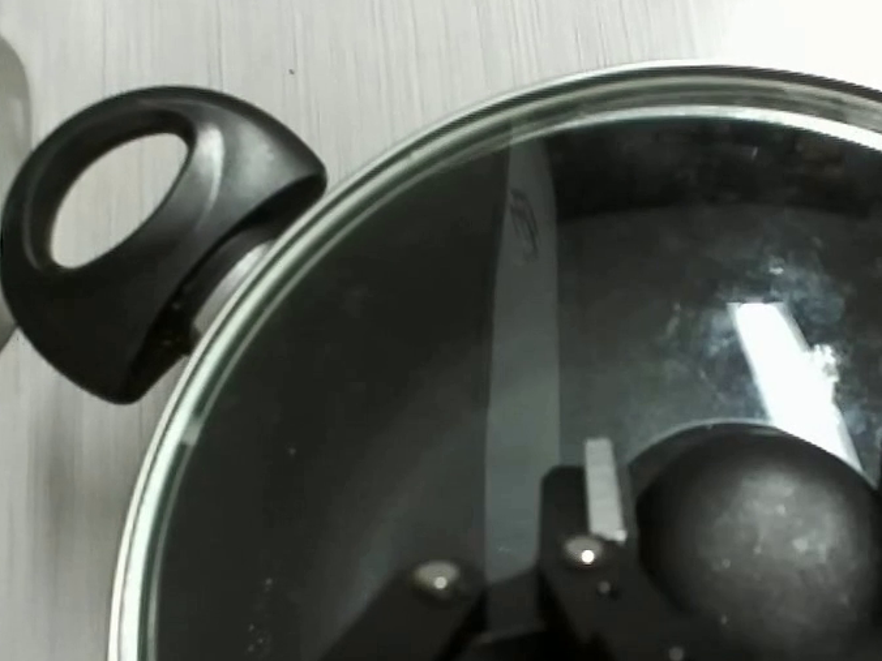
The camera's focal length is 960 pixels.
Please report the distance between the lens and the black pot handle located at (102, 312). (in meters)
0.236 meters
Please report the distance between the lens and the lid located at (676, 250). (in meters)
0.232 meters
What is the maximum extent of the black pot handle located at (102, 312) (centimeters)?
7.9 centimeters
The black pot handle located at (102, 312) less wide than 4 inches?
Yes
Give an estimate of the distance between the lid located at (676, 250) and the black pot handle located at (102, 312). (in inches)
5.6 inches
